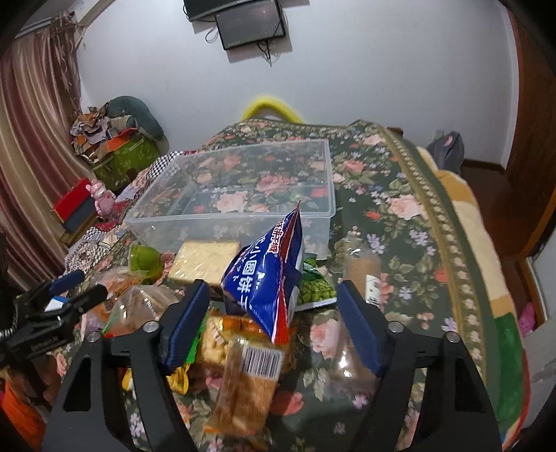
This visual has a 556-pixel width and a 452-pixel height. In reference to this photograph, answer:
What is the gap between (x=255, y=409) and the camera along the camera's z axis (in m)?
0.104

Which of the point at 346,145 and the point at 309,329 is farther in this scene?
the point at 346,145

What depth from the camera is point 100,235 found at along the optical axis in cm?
70.7

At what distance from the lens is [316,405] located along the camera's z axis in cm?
12.7

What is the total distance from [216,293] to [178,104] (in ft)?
5.367

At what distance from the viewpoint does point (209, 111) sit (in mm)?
1336

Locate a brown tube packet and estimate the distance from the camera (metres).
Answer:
[365,271], 0.171 metres

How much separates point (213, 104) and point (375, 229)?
1483 mm

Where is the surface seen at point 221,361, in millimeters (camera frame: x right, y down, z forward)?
(-39, 102, 142)

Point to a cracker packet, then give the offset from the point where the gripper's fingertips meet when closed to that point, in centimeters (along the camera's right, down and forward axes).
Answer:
(250,379), offset (-1.4, 5.9, -1.6)

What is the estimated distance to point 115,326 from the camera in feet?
0.418

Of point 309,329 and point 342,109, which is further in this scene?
point 342,109

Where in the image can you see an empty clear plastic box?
(243, 195)

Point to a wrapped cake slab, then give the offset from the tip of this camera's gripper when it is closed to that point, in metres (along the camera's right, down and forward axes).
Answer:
(205, 257), offset (-0.069, -0.009, 0.085)

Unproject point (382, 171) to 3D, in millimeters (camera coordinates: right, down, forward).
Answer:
(204, -110, 348)

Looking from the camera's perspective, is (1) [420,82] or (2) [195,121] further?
(2) [195,121]

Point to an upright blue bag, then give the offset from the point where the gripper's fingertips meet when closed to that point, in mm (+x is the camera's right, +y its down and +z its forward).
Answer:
(268,275), offset (-3, -8, 7)

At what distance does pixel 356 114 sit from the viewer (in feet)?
3.944

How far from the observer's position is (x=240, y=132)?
58.8 centimetres

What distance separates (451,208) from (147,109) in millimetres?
1865

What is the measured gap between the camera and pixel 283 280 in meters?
0.135

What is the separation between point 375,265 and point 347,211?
0.378 feet
